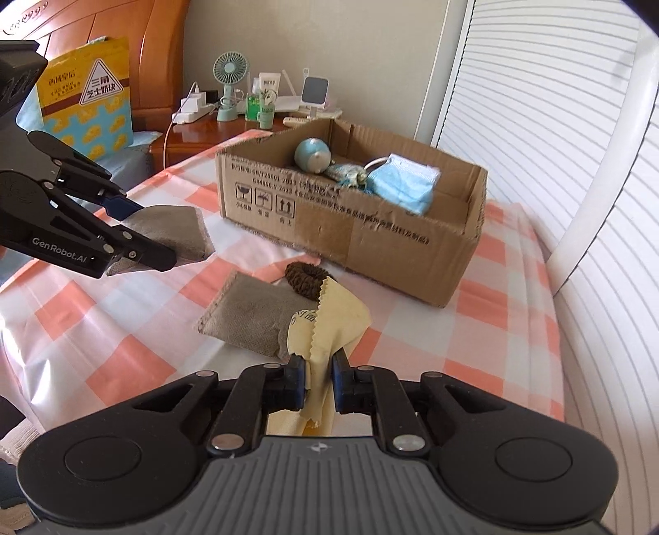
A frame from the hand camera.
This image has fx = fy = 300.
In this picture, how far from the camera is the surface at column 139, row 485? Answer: 3.8 centimeters.
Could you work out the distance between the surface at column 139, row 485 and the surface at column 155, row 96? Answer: 99.4 centimeters.
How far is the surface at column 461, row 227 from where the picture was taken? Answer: 34.6 centimeters.
